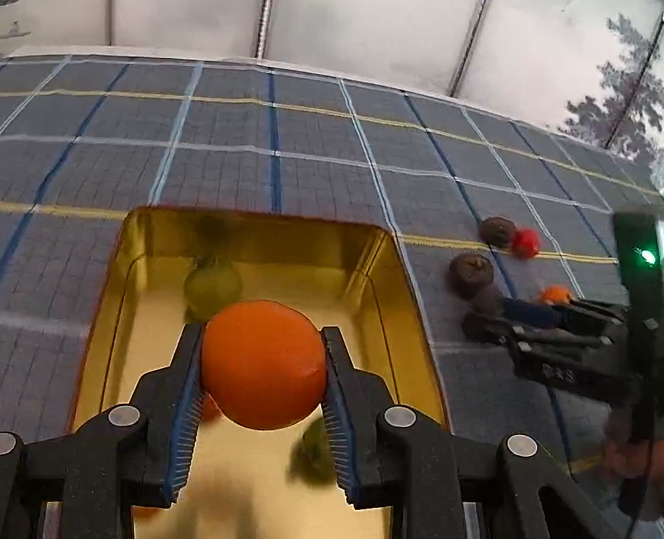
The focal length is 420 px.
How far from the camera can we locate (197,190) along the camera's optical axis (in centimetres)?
33.4

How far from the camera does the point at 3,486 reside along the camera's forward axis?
44mm

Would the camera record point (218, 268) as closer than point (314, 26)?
Yes

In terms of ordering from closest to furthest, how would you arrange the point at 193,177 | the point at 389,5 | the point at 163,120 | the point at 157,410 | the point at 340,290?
the point at 157,410, the point at 340,290, the point at 193,177, the point at 163,120, the point at 389,5

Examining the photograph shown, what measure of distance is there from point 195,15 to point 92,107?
0.62 meters

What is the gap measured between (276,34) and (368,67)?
9.15 inches

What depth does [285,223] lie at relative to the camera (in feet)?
0.87

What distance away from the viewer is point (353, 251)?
0.29m

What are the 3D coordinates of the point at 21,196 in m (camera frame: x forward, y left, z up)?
(0.274, 0.258, 0.057)

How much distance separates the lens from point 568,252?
422 millimetres

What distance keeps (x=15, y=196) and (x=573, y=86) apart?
3.821 ft

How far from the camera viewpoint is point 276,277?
0.957 ft

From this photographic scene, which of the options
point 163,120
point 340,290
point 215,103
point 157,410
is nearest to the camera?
point 157,410

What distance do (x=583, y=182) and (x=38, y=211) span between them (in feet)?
2.37

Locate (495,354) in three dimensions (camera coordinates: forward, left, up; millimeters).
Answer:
(298, -126, -66)

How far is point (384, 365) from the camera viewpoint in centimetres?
26.5

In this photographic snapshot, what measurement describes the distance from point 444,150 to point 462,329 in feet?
0.90

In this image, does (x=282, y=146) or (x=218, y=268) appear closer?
(x=218, y=268)

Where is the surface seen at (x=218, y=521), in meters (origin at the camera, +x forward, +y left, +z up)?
(0.179, 0.051, -0.131)

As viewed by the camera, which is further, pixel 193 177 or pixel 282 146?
pixel 282 146

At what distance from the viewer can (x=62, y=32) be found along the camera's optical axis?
2.859 ft

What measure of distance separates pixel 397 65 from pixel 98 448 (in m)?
1.01

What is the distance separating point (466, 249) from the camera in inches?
14.67
